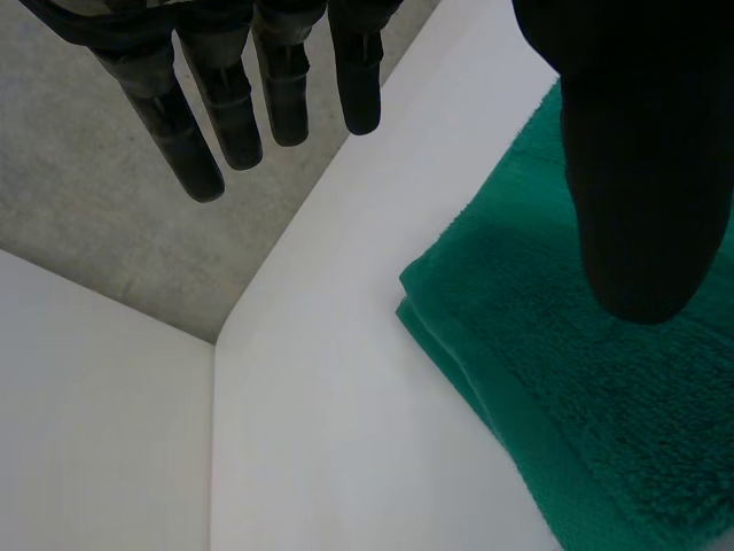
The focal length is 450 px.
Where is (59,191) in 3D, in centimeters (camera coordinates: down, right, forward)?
(-10.7, -37.6, 54.3)

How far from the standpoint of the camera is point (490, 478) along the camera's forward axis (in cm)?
17.6

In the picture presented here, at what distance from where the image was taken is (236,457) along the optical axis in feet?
1.308

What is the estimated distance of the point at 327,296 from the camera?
39.6 centimetres

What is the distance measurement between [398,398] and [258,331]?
0.303m

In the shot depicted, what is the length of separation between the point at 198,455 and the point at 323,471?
233mm

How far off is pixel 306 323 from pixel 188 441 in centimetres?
18.4

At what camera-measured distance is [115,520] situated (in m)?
0.338

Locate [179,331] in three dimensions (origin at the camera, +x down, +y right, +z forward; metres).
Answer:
(0.073, -0.265, 0.630)

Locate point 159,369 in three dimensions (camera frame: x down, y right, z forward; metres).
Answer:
(0.106, -0.246, 0.529)

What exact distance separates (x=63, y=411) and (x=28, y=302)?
0.166 metres

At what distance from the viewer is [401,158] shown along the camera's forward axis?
413mm

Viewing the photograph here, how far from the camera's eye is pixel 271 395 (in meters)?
0.399

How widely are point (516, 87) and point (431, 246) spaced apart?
5.15 inches

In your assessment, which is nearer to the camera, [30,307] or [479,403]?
[479,403]

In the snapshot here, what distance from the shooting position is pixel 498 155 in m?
0.283

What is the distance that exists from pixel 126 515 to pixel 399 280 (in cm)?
28.0

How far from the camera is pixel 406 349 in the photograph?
10.35 inches

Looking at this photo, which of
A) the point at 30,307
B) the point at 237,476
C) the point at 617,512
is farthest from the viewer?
the point at 30,307

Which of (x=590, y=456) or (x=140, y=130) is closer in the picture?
(x=590, y=456)

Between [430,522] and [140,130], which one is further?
[140,130]

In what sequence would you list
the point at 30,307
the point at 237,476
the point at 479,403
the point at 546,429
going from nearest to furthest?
1. the point at 546,429
2. the point at 479,403
3. the point at 237,476
4. the point at 30,307

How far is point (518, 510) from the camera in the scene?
0.160 metres
